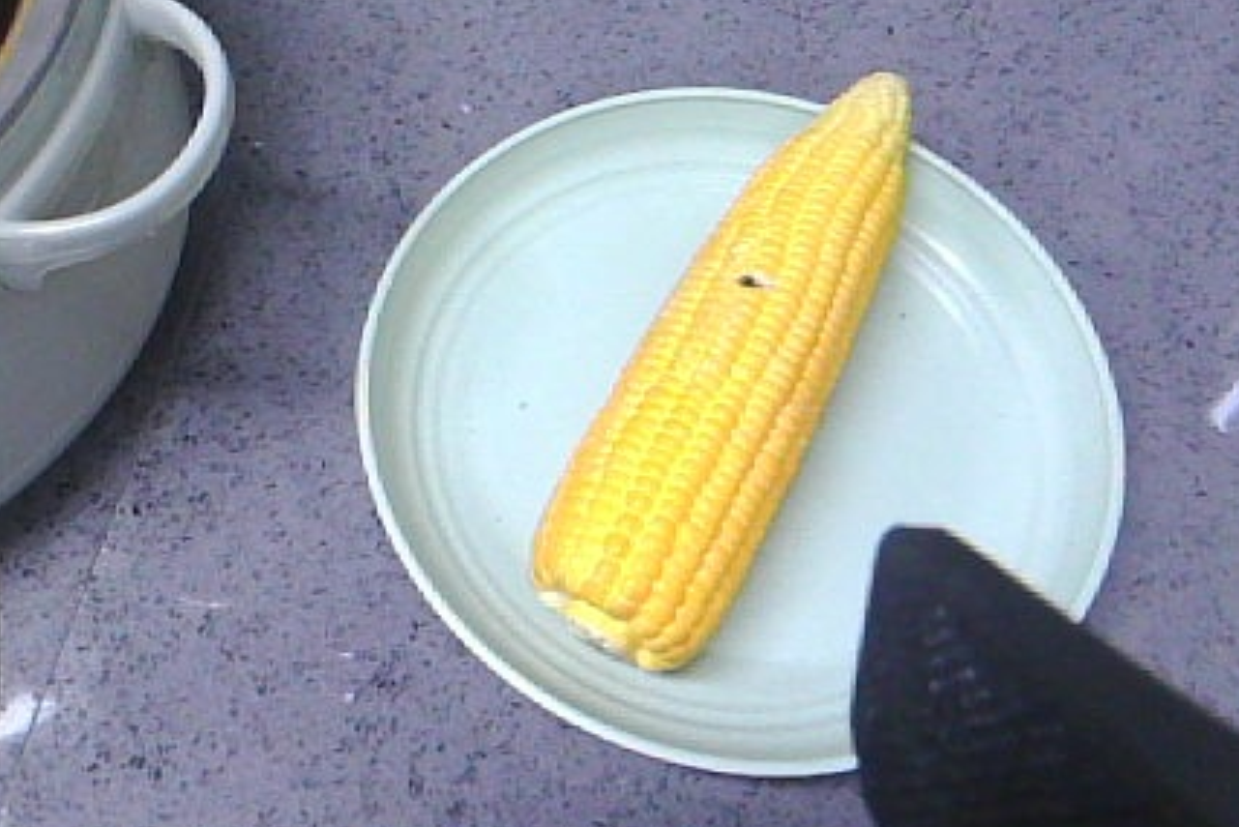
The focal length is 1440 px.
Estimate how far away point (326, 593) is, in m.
0.379
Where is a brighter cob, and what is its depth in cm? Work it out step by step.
Location: (683, 471)
Opposite edges: (659, 317), (825, 400)
Span in the image = √((825 - 659)² + (400 - 317)²) = 186 px
Physical span ≈ 4.5 cm
Depth = focal length · physical span / span in the image = 1440 · 4.5 / 186 = 34.8 cm
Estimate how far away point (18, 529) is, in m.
0.389
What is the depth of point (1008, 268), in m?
0.400
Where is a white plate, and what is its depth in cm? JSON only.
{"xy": [973, 416], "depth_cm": 39.1}
